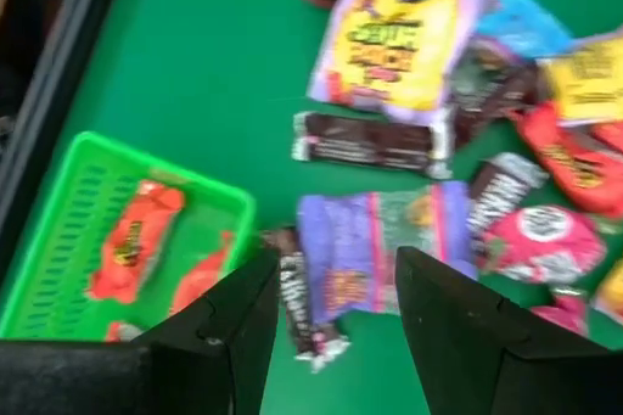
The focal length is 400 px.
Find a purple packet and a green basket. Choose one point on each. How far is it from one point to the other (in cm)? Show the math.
Purple packet: pixel (360, 225), depth ≈ 22.2 cm
Green basket: pixel (46, 310), depth ≈ 23.0 cm
Difference across the image ≈ 19.0 cm
Depth difference = 23.0 - 22.2 = 0.8 cm
Total distance = √(difference across the image² + depth difference²) = √(19.0² + 0.8²) = 19.0 cm
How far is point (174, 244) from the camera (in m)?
0.255
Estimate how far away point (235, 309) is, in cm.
6.9
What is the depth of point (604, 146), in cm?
19.3
